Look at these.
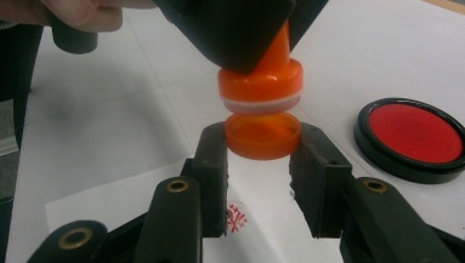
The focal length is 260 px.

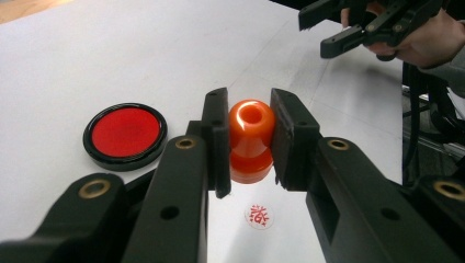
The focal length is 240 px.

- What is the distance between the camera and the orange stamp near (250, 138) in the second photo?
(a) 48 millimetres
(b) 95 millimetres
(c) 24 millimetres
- (b)
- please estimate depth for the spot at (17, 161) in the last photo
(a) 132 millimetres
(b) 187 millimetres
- (b)
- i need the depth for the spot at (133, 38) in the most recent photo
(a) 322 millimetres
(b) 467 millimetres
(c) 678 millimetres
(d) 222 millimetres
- (a)
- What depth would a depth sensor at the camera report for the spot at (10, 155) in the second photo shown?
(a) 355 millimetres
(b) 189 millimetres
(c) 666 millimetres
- (b)
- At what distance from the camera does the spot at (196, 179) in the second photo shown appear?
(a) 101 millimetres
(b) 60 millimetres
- (b)
